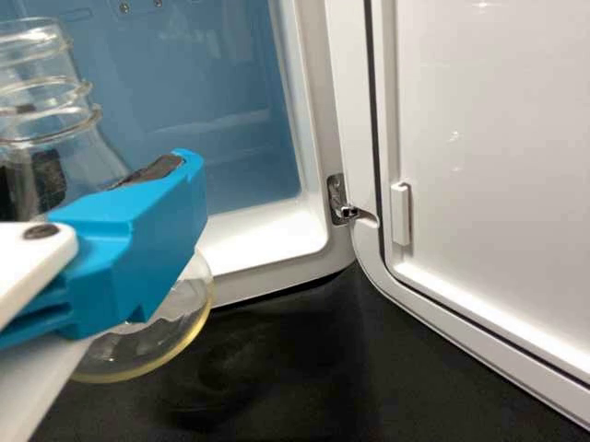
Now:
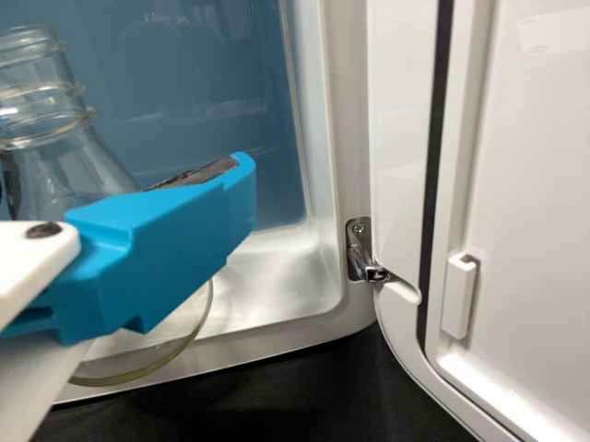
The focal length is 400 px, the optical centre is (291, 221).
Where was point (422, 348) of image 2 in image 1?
[384, 261]
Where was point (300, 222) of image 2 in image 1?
[297, 196]
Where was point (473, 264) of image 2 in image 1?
[405, 187]
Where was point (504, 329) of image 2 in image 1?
[430, 230]
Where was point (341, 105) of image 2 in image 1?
[316, 89]
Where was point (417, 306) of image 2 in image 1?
[377, 229]
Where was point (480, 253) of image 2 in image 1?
[410, 180]
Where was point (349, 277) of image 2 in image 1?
[333, 222]
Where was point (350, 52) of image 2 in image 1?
[319, 53]
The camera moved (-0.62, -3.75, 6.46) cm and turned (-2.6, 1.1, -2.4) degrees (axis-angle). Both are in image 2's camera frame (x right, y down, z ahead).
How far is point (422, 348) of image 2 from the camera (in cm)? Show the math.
In image 1: (384, 261)
Lens distortion: small
Without the rotation = (384, 261) rotated by (2.6, -1.1, 2.4) degrees = (374, 246)
Parallax in y = 246 - 348 = -102 px
Pixels from centre = 246 - 221 = 25 px
Depth = (focal length × move down - pixels from centre × move ahead) / parallax = (400 × (-3.75) - 25 × 6.46) / (-102) = (-1500 - 161.5) / (-102) = -1661.5 / (-102) = 16.3 cm
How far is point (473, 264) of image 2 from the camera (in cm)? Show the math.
In image 1: (405, 187)
Lens distortion: small
Without the rotation = (405, 187) rotated by (2.6, -1.1, 2.4) degrees = (399, 174)
Parallax in y = 174 - 264 = -90 px
Pixels from centre = 174 - 221 = -47 px
Depth = (focal length × move down - pixels from centre × move ahead) / parallax = (400 × (-3.75) - (-47) × 6.46) / (-90) = (-1500 - (-303.62)) / (-90) = -1196.38 / (-90) = 13.3 cm
